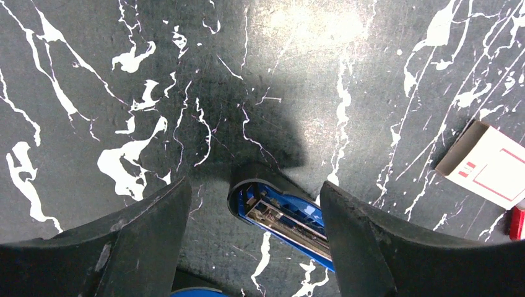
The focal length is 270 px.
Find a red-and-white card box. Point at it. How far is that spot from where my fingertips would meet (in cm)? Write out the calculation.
Where the fingertips would meet: at (253, 183), depth ≈ 14.9 cm
Red-and-white card box: at (481, 164), depth ≈ 16.8 cm
Forward = object depth - fingertip depth = 16.8 - 14.9 = 1.9 cm
Right of the fingertips ≈ 14.5 cm
Down from the fingertips ≈ -0.9 cm
Distance = √(forward² + right² + down²) = √(1.9² + 14.5² + (-0.9)²) = 14.7 cm
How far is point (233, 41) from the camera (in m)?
0.130
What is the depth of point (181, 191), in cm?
13.0
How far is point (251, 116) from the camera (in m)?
0.148
